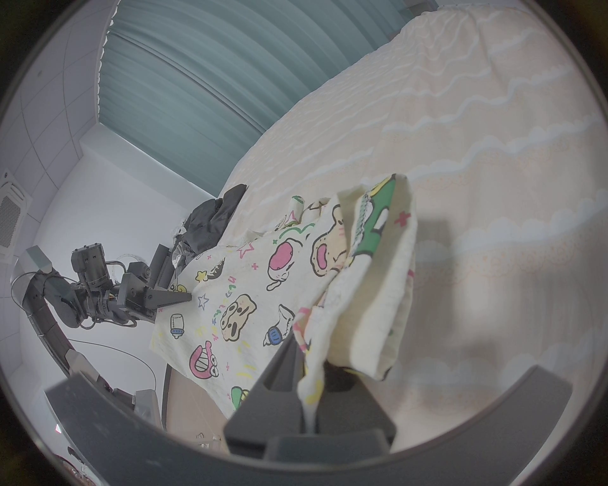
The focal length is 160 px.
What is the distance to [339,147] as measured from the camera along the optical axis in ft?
0.786

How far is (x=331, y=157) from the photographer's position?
9.46 inches

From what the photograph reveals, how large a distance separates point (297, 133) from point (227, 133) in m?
1.597

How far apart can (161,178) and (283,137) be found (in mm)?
2535

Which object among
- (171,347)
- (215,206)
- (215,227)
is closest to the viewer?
(171,347)

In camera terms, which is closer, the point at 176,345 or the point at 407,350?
the point at 407,350

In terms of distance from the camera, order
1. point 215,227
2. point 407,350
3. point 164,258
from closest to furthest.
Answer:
1. point 407,350
2. point 215,227
3. point 164,258

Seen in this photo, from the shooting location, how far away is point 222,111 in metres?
1.271

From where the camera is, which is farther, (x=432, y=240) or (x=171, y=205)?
(x=171, y=205)

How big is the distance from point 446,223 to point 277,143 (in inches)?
26.46

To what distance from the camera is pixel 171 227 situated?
82.03 inches

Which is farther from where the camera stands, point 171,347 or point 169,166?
point 169,166

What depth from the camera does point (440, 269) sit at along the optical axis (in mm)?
86

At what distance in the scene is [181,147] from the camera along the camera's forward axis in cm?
166.4

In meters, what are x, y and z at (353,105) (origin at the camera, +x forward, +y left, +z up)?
(0.289, -0.111, 0.306)

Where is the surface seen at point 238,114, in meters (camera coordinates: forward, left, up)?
(1.302, 0.649, 1.280)

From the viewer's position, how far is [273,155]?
0.525 m

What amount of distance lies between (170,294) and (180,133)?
7.647 feet

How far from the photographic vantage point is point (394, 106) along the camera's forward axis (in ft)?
0.608

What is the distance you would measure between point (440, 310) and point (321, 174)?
22.2 cm

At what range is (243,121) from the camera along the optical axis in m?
1.378

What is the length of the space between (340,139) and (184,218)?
2.763 metres

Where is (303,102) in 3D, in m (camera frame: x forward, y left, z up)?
(0.788, -0.001, 0.836)
